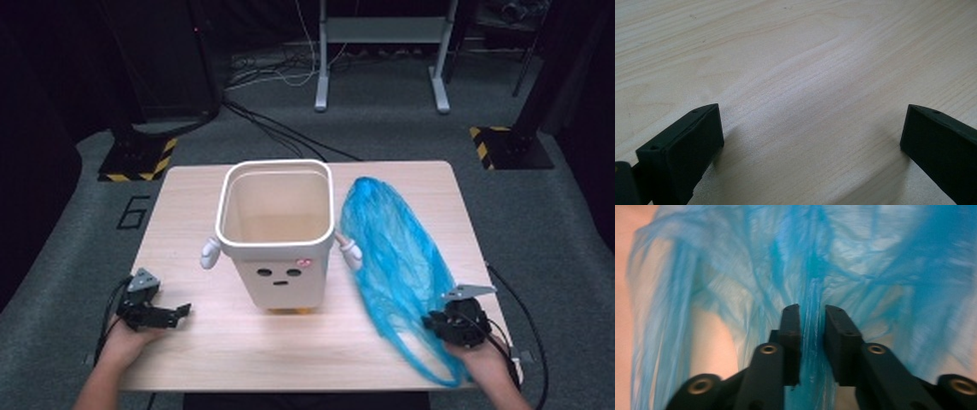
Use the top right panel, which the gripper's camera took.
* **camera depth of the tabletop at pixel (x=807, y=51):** 4.9 inches
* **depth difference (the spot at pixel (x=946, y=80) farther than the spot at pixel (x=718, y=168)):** 0.9 inches
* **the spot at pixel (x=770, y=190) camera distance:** 3.5 inches
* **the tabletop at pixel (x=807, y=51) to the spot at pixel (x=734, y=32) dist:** 2.1 inches
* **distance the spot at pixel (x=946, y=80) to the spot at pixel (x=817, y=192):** 4.1 inches
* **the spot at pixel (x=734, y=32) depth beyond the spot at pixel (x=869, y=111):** 1.0 inches
